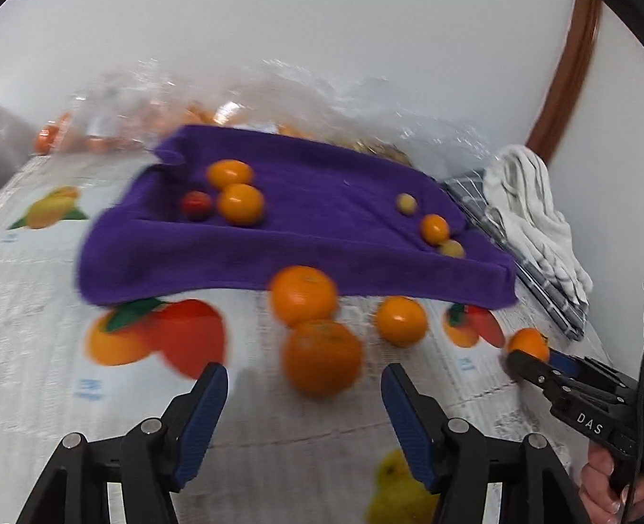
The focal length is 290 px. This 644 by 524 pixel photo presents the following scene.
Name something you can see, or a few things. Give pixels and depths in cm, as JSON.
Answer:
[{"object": "orange", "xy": [322, 358], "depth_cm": 12.7}]

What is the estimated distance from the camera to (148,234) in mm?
140

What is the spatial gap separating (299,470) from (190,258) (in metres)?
0.127

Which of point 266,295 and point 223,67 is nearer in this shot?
point 266,295

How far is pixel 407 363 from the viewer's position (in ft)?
0.579

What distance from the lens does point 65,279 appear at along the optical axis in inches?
5.30

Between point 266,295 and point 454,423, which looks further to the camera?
point 266,295

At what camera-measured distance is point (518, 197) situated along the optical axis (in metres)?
0.378

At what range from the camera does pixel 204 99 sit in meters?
0.320

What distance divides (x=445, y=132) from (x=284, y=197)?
0.288 meters

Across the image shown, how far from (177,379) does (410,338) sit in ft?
0.448

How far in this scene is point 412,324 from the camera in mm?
173

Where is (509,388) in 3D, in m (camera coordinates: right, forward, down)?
(0.155, 0.185, 0.097)

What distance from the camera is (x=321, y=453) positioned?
117 mm

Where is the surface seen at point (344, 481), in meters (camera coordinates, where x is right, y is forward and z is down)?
(0.012, 0.108, 0.101)

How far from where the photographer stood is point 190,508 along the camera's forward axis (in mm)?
78

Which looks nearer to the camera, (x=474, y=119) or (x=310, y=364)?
(x=310, y=364)

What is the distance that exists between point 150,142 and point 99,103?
10.6 cm
